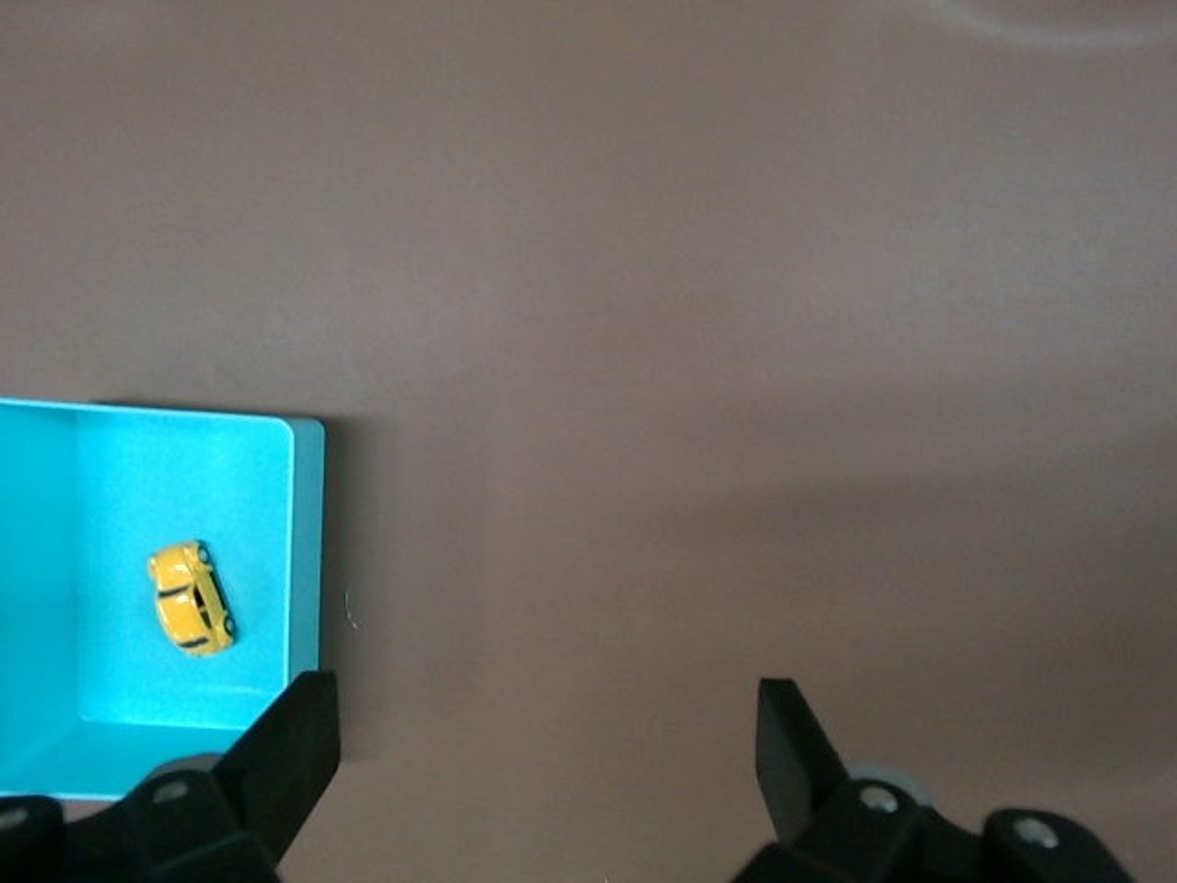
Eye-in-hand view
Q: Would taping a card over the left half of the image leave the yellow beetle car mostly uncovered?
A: No.
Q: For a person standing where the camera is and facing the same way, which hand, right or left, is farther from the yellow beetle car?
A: Right.
